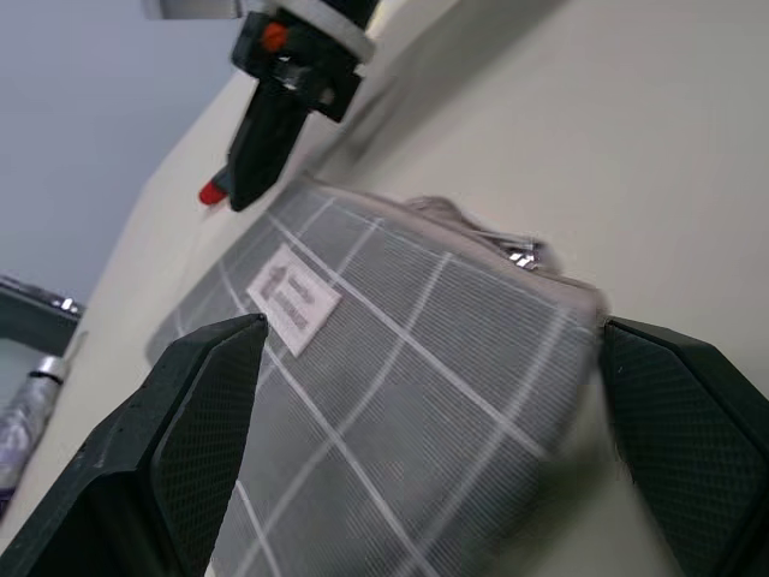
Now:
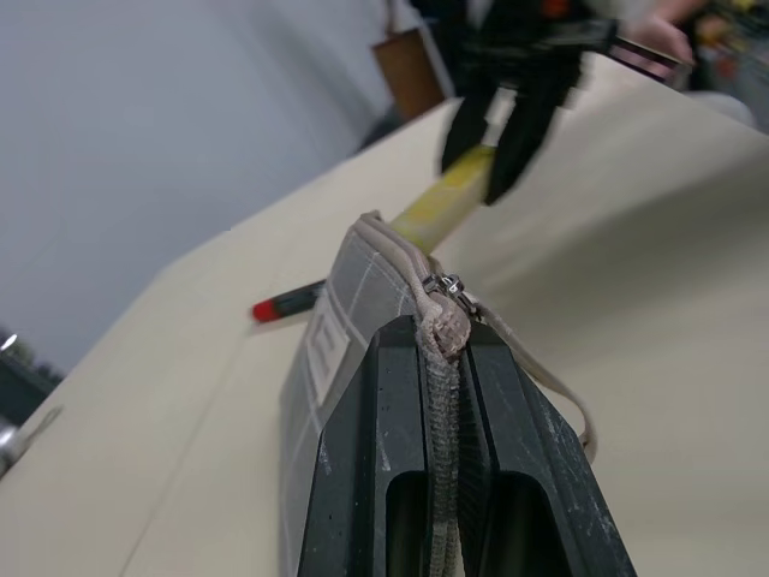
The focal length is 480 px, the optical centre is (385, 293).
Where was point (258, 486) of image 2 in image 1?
hidden
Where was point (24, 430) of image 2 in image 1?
[65, 357]
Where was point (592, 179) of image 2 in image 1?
out of view
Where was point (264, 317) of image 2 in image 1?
[211, 200]
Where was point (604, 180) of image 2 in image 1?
out of view
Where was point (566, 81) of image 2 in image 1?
out of view
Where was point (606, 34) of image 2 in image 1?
out of view
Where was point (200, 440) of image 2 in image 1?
hidden
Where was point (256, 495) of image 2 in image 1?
hidden
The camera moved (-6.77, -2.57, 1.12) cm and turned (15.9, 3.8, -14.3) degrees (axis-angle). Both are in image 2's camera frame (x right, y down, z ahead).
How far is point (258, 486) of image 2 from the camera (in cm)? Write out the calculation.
In image 1: hidden, so can't triangulate
Estimated depth ≈ 24.4 cm
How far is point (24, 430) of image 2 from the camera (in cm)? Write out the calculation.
In image 1: (65, 357)
Lens distortion: small
Corrected for the turn = (65, 357) rotated by (-15.9, -3.8, 14.3) degrees = (-27, 409)
Disparity in x = -27 − 24 = -51 px
Pixels from centre = -27 − 385 = -412 px
Depth = (focal length × move right − pixels from centre × move ahead) / disparity = (480 × (-6.77) − (-412) × 1.12) / (-51) = (-3249.6 − (-461.44)) / (-51) = -2788.16 / (-51) = 54.7 cm
